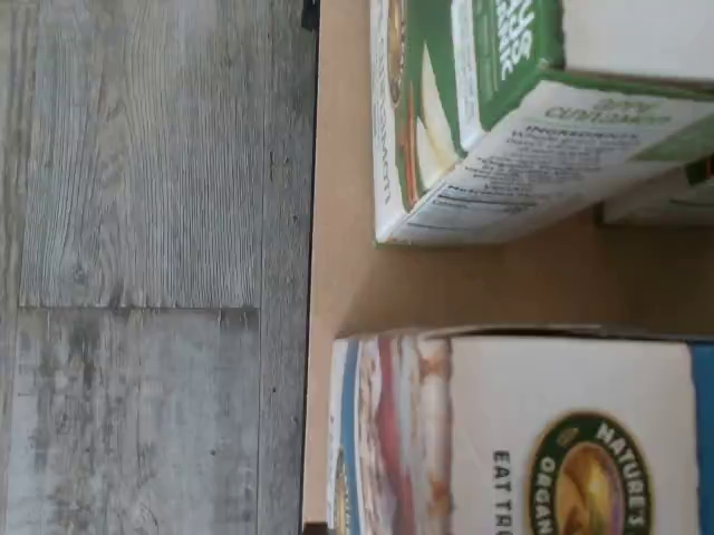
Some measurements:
| camera proximity the green box at [480, 124] vs the tan shelf board at [446, 280] | green box |
| camera proximity point [654, 504] vs point [44, 473] | point [654, 504] |
| camera range to point [559, 287] (mm) | 323 |
| lens-to-point [325, 32] distance (mm) | 327 |
| point [98, 449] depth from viewpoint (mm) | 371 |
| point [412, 313] camera range (mm) | 316 |
| distance camera to point [346, 71] (mm) | 325 |
